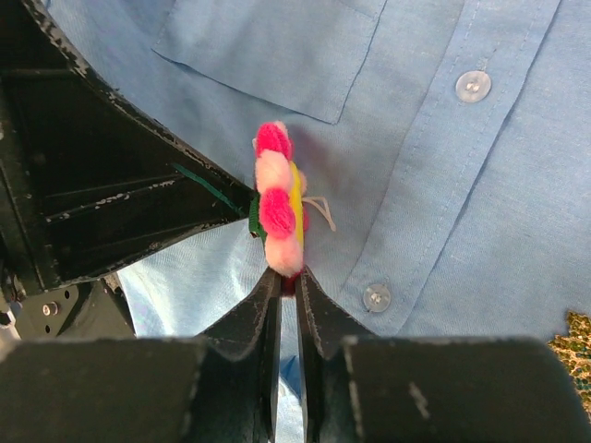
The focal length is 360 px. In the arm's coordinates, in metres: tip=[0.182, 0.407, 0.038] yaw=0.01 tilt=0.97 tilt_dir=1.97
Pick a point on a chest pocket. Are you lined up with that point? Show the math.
Chest pocket: pixel (268, 55)
Going straight down, the gripper lands at: (312, 267)
Offset right in the picture ≈ -0.021 m
Offset up in the picture ≈ 0.102 m
Picture right, in the arm's axes = (cos(yaw), sin(yaw)) = (cos(0.01), sin(0.01)) = (1.000, 0.010)
Picture up, in the arm's axes = (-sin(yaw), cos(yaw)) = (-0.010, 1.000)
Move = offset right * picture right + offset up * picture up = -0.021 * (1.000, 0.010) + 0.102 * (-0.010, 1.000) = (-0.022, 0.102) m
Target = tip + move = (0.182, 0.407) + (-0.022, 0.102) = (0.160, 0.509) m
Length of the move = sqrt((-0.022)^2 + 0.102^2) = 0.104 m
Lined up (within 0.02 m)? 0.104 >= 0.02, so no
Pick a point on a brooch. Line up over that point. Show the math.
Brooch: pixel (280, 213)
Going straight down, the gripper lands at: (312, 267)
Offset right in the picture ≈ 0.010 m, after correcting for the viewing angle (in raw pixels, the point is left of the landing spot)
Offset up in the picture ≈ 0.024 m
Picture right, in the arm's axes = (cos(yaw), sin(yaw)) = (cos(0.01), sin(0.01)) = (1.000, 0.010)
Picture up, in the arm's axes = (-sin(yaw), cos(yaw)) = (-0.010, 1.000)
Move = offset right * picture right + offset up * picture up = 0.010 * (1.000, 0.010) + 0.024 * (-0.010, 1.000) = (0.010, 0.024) m
Target = tip + move = (0.182, 0.407) + (0.010, 0.024) = (0.192, 0.431) m
Length of the move = sqrt(0.010^2 + 0.024^2) = 0.026 m
Lined up already (within 0.02 m)? 0.026 >= 0.02, so no
